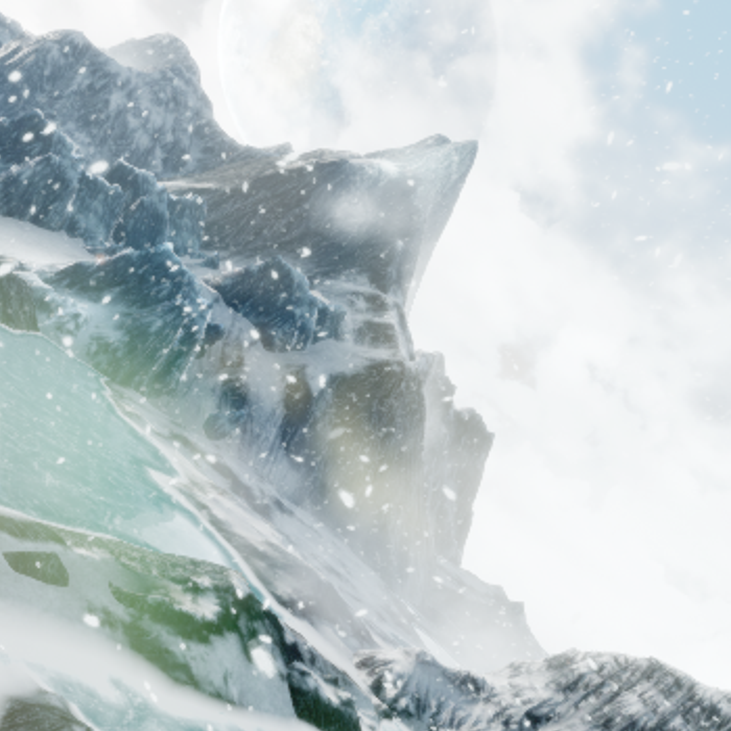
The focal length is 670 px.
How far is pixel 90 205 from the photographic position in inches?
1612

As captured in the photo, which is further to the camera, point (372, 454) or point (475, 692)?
point (372, 454)

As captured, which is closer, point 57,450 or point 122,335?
point 57,450

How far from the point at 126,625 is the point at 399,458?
3167 cm

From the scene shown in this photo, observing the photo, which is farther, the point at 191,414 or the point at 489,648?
the point at 489,648

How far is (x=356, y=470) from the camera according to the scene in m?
35.6

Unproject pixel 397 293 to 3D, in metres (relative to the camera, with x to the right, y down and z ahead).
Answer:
(2.20, -5.14, 53.26)

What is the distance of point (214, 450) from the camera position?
25946 millimetres

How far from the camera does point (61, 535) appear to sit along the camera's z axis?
27.0ft

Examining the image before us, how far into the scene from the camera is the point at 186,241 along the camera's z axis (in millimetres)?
48204

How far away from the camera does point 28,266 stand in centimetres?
2760

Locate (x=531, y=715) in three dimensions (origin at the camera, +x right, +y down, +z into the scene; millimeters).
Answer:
(3773, 7982, 14565)

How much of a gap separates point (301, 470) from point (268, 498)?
7071mm

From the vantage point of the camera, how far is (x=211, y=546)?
1515 cm

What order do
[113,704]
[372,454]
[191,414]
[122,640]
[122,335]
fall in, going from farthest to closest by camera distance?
[372,454] > [191,414] > [122,335] > [122,640] > [113,704]

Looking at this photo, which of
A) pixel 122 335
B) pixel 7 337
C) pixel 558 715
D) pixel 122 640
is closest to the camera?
pixel 122 640

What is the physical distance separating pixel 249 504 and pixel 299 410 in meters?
12.3

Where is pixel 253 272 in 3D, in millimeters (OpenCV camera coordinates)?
(-6349, -4924, 37892)

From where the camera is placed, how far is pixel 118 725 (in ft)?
19.7

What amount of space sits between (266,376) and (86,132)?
2237 inches

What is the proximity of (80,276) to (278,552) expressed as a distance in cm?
1759

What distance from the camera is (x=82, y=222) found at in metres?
40.0

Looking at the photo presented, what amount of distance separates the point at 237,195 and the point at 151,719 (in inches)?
1983
